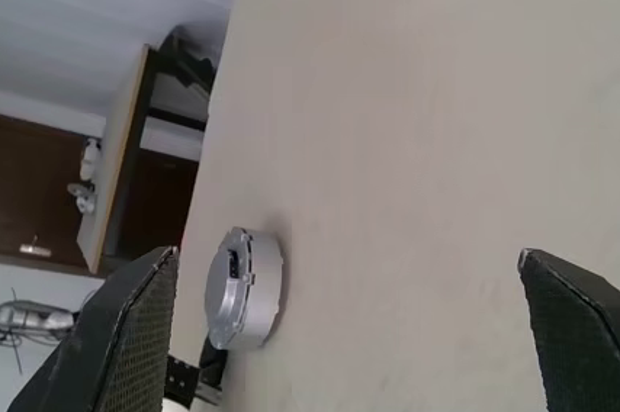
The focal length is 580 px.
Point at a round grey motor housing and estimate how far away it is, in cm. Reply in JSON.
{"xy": [244, 276], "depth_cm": 40.7}
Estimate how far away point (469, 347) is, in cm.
22.5
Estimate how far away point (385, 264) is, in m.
0.291
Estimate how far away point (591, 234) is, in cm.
18.6
